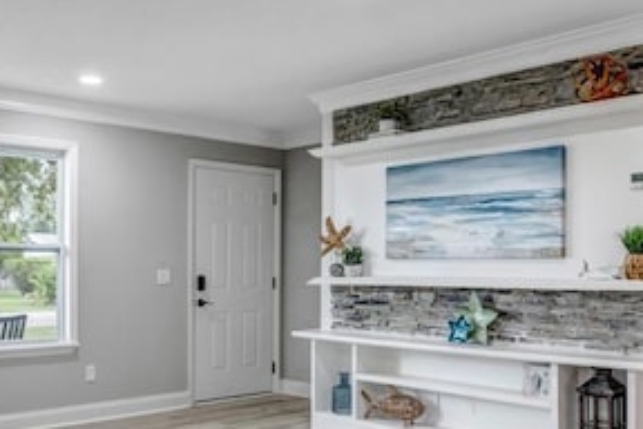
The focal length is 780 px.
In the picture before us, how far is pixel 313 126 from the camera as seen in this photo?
7026 mm

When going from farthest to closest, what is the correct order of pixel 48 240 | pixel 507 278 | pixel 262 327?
pixel 262 327
pixel 48 240
pixel 507 278

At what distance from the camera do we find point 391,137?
5.17m

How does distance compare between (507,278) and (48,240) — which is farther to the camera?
(48,240)

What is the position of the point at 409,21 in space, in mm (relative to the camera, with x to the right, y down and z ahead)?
(445, -991, 4171)

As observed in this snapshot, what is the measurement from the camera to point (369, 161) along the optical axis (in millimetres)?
5525

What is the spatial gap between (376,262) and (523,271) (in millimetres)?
1128

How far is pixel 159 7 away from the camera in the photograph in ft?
12.7

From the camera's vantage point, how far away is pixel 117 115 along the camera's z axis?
242 inches

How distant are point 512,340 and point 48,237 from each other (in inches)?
136

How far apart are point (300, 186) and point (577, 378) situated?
11.7ft

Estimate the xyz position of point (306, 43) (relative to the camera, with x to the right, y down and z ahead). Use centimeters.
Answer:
(-9, -96, 453)

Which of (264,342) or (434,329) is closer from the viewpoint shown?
(434,329)

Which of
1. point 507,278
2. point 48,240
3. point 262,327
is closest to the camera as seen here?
point 507,278

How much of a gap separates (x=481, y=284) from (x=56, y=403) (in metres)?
3.26

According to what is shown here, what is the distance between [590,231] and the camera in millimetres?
4439

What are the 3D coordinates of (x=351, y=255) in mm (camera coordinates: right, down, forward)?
(203, 299, 5504)

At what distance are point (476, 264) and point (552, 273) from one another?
0.49 metres

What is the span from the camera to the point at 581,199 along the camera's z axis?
177 inches

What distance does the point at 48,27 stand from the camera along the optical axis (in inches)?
162

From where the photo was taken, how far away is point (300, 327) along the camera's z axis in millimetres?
7197

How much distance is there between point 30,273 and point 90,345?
731mm

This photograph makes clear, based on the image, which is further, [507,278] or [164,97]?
[164,97]
